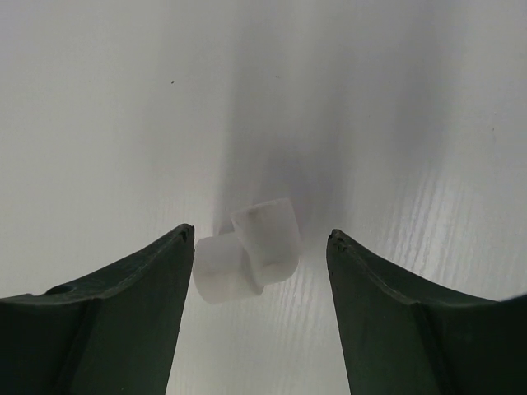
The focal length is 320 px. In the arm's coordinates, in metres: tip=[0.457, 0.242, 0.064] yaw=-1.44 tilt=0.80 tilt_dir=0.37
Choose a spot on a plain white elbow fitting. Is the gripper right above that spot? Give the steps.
Plain white elbow fitting: pixel (242, 261)
Spot straight below the gripper: (264, 230)
Offset right in the image ≈ -0.011 m
Offset up in the image ≈ -0.016 m
Image right, in the arm's axes = (cos(yaw), sin(yaw)) = (cos(-1.44), sin(-1.44)) = (0.130, -0.991)
Image up, in the arm's axes = (-sin(yaw), cos(yaw)) = (0.991, 0.130)
Move = offset right × image right + offset up × image up = -0.011 × (0.130, -0.991) + (-0.016) × (0.991, 0.130) = (-0.017, 0.009) m
Target = tip + move = (0.457, 0.242) + (-0.017, 0.009) = (0.440, 0.251) m
Length of the move = √((-0.017)² + 0.009²) = 0.019 m
Lined up (within 0.02 m)? 0.019 < 0.02, so yes
